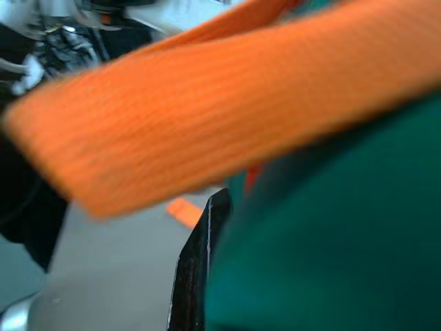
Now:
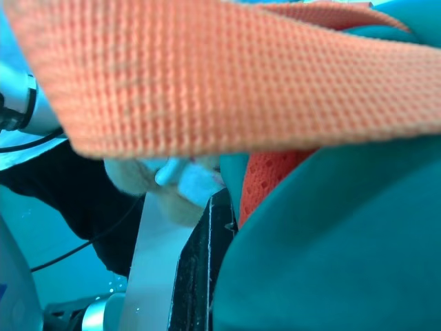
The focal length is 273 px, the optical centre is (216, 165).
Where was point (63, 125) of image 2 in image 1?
moved
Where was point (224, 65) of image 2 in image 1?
moved
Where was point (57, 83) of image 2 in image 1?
moved
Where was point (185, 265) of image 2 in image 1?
on the gripper
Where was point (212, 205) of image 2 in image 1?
on the gripper
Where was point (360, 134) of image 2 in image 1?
moved
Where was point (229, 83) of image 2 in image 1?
moved
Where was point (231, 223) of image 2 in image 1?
on the gripper
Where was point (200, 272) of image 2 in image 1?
on the gripper
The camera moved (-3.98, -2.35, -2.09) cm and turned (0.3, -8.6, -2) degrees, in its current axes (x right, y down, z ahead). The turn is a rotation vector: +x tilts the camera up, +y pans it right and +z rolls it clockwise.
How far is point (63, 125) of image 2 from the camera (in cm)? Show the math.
Match in image 1: it moved, so can't triangulate
Estimated depth ≈ 5.3 cm
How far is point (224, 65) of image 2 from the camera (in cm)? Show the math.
Match in image 1: it moved, so can't triangulate
Estimated depth ≈ 4.6 cm
